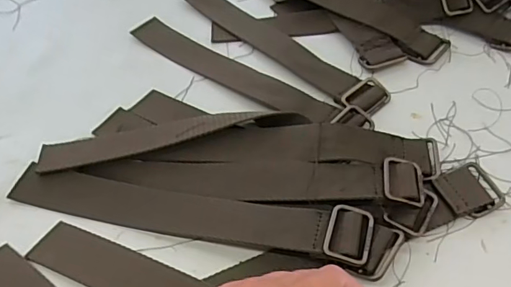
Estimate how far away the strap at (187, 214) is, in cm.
34.4
